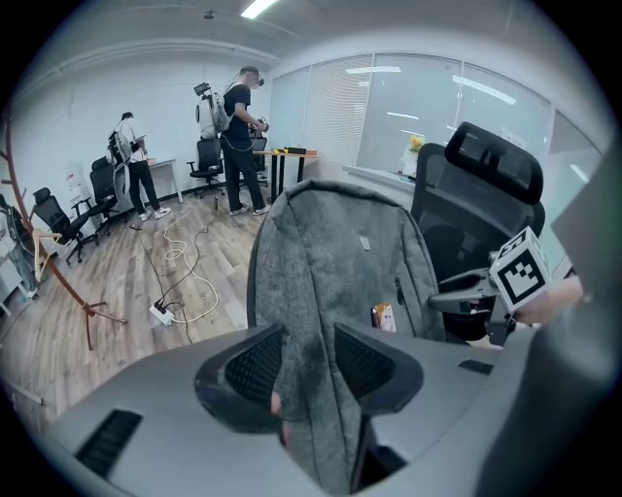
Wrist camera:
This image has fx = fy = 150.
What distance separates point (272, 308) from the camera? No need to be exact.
11 cm
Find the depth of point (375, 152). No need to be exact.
156 cm
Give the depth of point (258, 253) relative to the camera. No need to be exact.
12 cm
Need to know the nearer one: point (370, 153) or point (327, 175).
point (370, 153)
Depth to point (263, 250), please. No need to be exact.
12 cm
